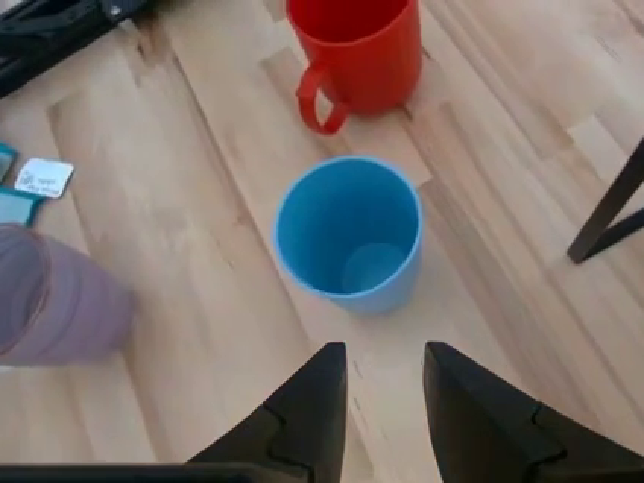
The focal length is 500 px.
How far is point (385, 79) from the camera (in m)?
0.34
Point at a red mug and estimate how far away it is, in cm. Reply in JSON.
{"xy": [377, 37], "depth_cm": 30.3}
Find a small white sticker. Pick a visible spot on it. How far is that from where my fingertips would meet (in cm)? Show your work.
Where the fingertips would meet: pixel (393, 361), depth ~ 10.9 cm
Small white sticker: pixel (43, 175), depth ~ 44.3 cm
Forward = object depth - fingertip depth = 44.3 - 10.9 = 33.4 cm
Right of the fingertips ~ -28.3 cm
Down from the fingertips ~ -11.0 cm
Distance = sqrt(forward**2 + right**2 + down**2) = sqrt(33.4**2 + (-28.3)**2 + (-11.0)**2) = 45.1 cm
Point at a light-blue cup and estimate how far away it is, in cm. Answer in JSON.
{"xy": [351, 214], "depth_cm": 31.7}
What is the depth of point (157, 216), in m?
0.41
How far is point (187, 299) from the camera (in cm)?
38.1
